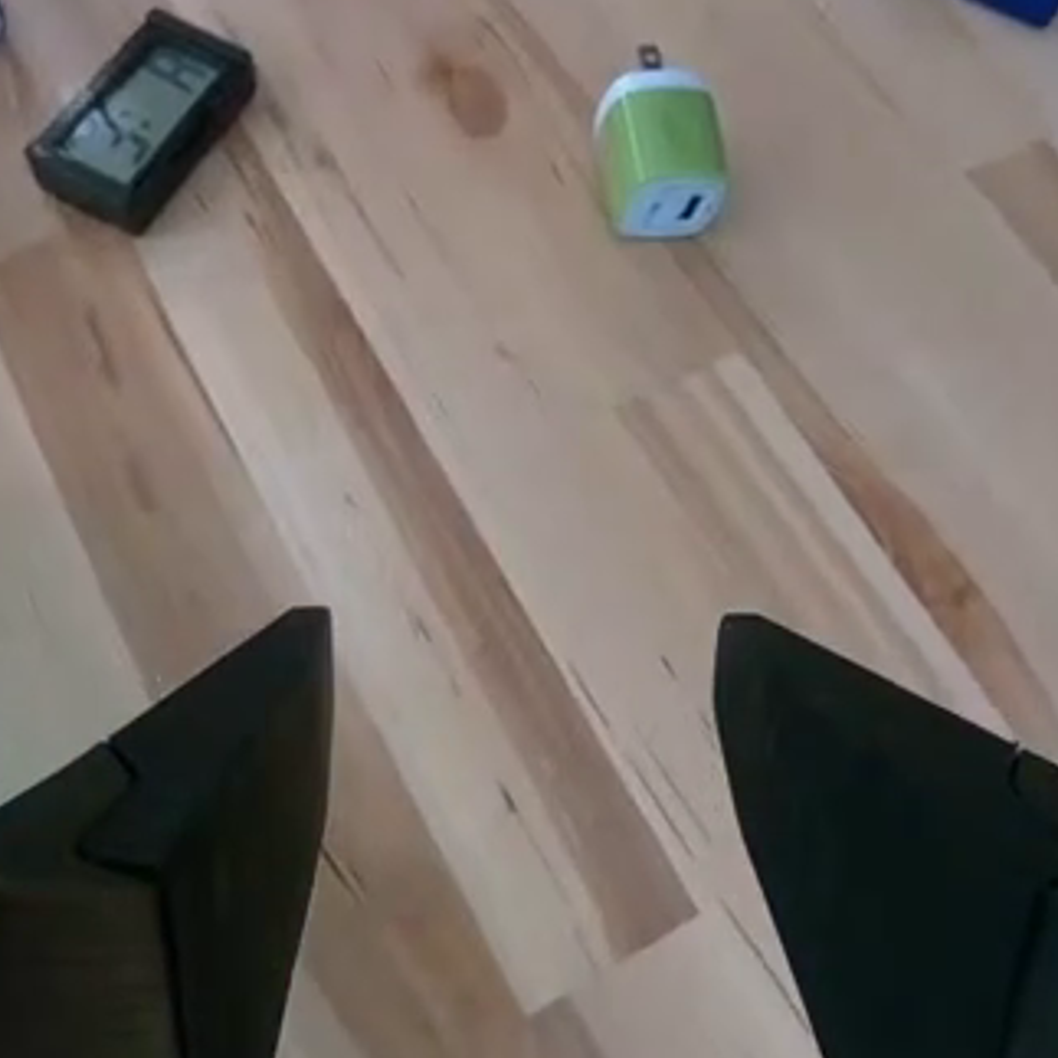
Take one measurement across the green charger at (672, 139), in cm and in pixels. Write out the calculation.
Physical size ≈ 3.3 cm
Endpoints: (598, 147), (722, 135)
Apparent size = √((722 − 598)² + (147 − 135)²) = 125 px
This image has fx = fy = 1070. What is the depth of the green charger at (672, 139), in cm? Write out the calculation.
Distance from the camera = focal length × physical size ÷ apparent size = 1070 × 3.3 ÷ 125 = 28.2 cm
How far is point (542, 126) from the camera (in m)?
0.31
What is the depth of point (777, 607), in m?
0.26
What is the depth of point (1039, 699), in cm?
25.3
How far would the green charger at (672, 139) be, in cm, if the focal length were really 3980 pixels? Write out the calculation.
Distance from the camera = focal length × physical size ÷ apparent size = 3980 × 3.3 ÷ 125 = 105.1 cm
